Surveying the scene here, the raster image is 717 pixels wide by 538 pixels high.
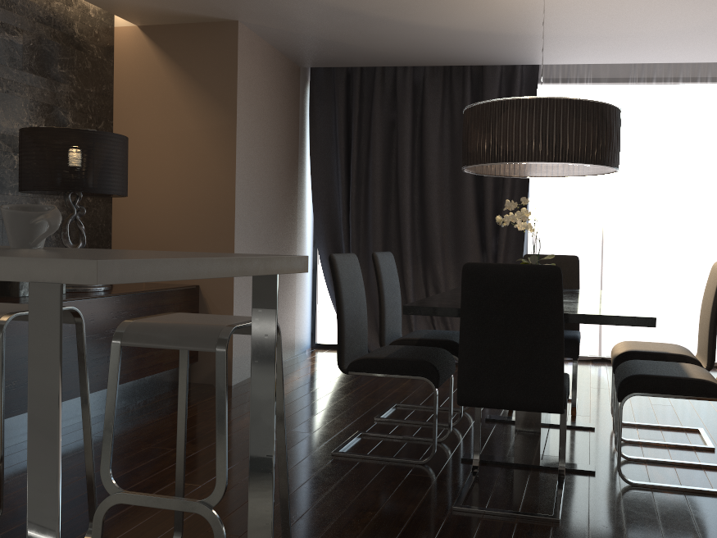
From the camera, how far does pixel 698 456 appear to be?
11.4 feet

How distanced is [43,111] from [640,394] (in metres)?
3.88

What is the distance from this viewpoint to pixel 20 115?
14.7 feet

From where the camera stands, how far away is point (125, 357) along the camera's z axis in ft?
14.4

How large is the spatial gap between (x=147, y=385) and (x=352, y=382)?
1.41 metres

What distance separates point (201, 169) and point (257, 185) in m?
0.47

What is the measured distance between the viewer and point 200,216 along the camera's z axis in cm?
511

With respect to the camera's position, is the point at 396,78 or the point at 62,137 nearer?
the point at 62,137

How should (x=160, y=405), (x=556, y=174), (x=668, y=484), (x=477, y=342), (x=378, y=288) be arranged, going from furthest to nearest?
1. (x=160, y=405)
2. (x=378, y=288)
3. (x=556, y=174)
4. (x=668, y=484)
5. (x=477, y=342)

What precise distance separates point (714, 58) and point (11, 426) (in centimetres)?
531

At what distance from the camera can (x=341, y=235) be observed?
6.61 metres

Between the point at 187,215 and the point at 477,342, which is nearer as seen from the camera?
the point at 477,342

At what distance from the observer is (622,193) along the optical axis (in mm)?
6086

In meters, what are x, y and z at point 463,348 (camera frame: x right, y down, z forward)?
(0.40, 0.30, 2.75)

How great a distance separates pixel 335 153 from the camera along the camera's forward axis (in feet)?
21.6

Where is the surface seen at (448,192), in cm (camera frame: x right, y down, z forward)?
(80, -68, 632)

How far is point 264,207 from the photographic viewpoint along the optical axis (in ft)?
18.2

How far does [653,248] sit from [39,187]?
4733mm

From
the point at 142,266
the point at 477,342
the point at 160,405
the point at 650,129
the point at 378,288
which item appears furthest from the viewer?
the point at 650,129

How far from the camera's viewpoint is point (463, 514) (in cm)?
274

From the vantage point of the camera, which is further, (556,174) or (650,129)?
(650,129)

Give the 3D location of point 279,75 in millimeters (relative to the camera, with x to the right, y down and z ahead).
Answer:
(-619, -1542, 5782)

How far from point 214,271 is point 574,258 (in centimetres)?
367
